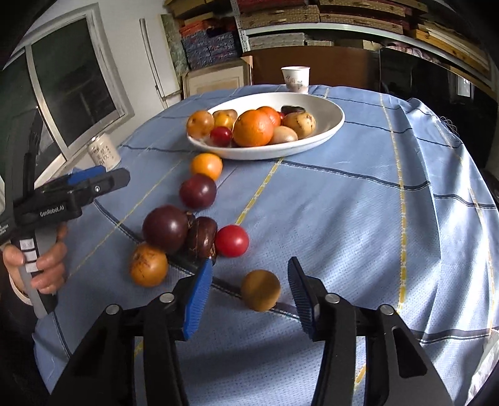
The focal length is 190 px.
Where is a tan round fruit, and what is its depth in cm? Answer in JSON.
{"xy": [260, 289], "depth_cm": 11.6}
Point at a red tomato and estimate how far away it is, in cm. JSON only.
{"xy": [231, 240], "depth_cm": 14.8}
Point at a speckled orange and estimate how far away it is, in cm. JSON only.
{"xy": [148, 264], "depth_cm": 13.6}
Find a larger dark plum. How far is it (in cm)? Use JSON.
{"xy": [165, 229], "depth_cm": 13.1}
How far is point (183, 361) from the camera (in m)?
0.102
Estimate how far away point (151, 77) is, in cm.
110.4
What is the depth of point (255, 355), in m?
0.103
